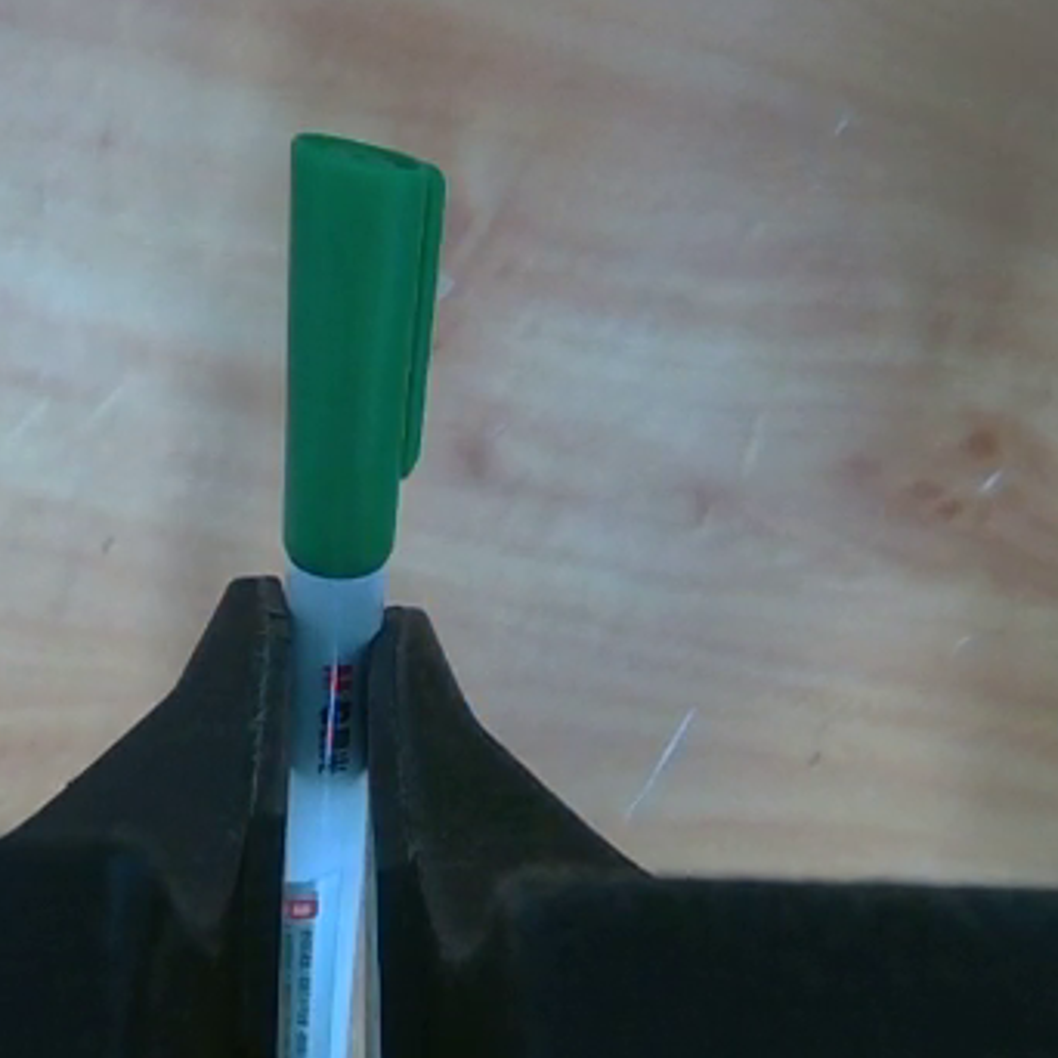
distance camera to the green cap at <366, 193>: 11 cm
